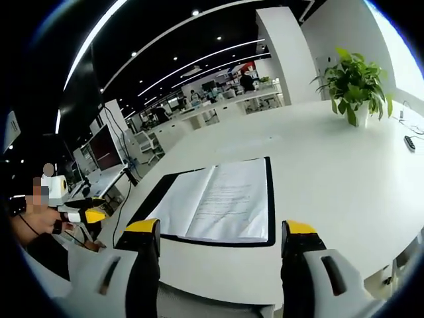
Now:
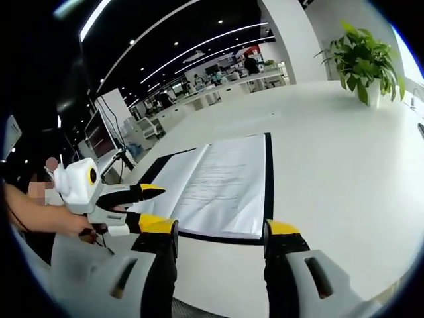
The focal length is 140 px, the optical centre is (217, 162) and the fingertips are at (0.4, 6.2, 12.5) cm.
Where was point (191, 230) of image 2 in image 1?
[211, 239]
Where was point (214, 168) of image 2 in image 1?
[224, 188]
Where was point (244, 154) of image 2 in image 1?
[249, 176]
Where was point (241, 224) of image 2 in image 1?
[253, 231]
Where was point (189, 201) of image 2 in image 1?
[204, 216]
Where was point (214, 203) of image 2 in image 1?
[228, 216]
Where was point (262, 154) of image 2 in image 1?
[264, 175]
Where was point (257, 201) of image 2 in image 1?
[263, 214]
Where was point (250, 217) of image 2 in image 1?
[259, 226]
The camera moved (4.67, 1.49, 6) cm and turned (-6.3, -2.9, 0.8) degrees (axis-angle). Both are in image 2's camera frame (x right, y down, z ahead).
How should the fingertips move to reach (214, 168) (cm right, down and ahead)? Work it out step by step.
Match in image 1: (224, 188)
Lens distortion: small
Corrected for the turn = (224, 188) rotated by (6.3, 2.9, -0.8) degrees = (231, 172)
Parallax in x = 231 − 214 = 17 px
Pixels from centre = 231 − 217 = 14 px
Depth = (focal length × move right − pixels from centre × move ahead) / parallax = (140 × 4.67 − 14 × 6) / 17 = (653.8 − 84) / 17 = 569.8 / 17 = 33.5 cm
Right of the camera ≈ -0.6 cm
Down from the camera ≈ 1.6 cm
From the fingertips = (right, down, depth) − fingertips = (-0.6, 1.6, 33.5) − (0.4, 6.2, 12.5) = (-1.0, -4.6, 21.0) cm
Between the fingers? no
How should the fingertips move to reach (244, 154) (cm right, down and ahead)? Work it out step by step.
Match in image 1: (249, 176)
Lens distortion: too large to triangulate
Depth ≈ 34.2 cm
Right of the camera ≈ 6.5 cm
Down from the camera ≈ -1.8 cm
From the fingertips = (right, down, depth) − fingertips = (6.5, -1.8, 34.2) − (0.4, 6.2, 12.5) = (6.1, -8.0, 21.7) cm
Between the fingers? no
